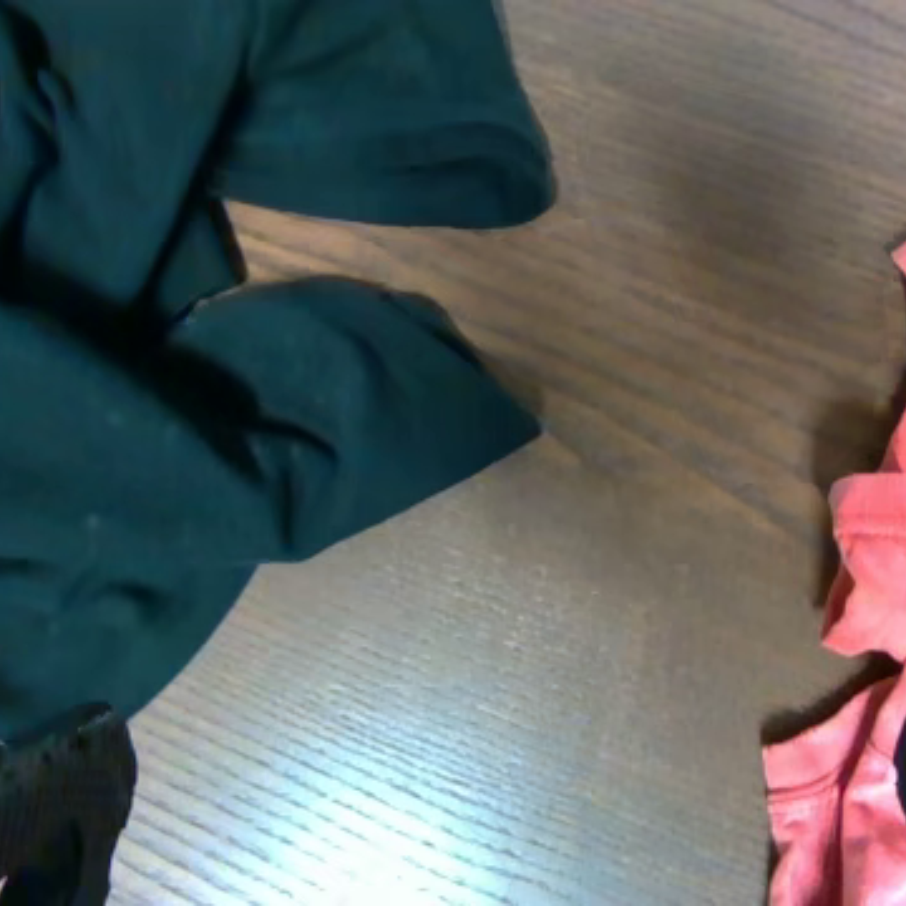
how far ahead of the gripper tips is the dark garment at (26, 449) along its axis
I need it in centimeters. About 14.7 centimeters.
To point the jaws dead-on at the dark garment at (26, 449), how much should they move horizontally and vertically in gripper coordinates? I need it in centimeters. The gripper should go 14.6 centimeters left and 3.3 centimeters down.
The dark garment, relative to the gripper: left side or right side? Left, that's it.
